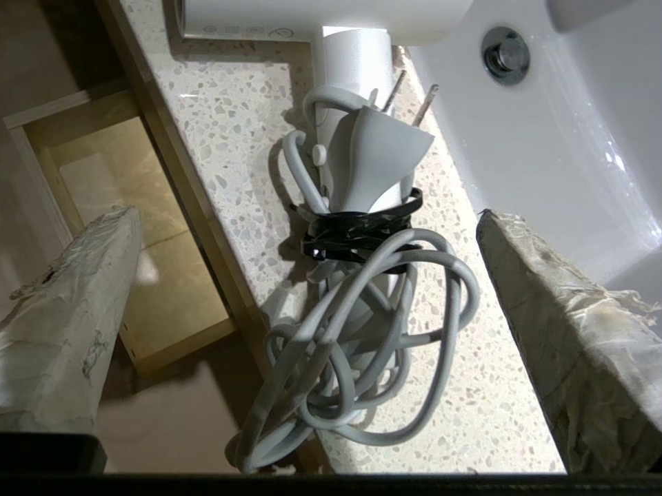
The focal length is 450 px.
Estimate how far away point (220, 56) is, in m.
0.218
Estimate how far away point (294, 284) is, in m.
0.221
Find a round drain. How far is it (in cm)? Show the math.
Location: (505, 49)
Edges: (493, 28), (518, 83)
Span in pixels = √((518 - 493)² + (83 - 28)²) = 60 px
True span ≈ 5.8 cm
Distance from the camera = focal length × true span / span in pixels = 450 × 5.8 / 60 = 43.5 cm
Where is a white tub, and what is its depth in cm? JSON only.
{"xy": [581, 145], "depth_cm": 43.8}
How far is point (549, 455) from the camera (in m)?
0.256
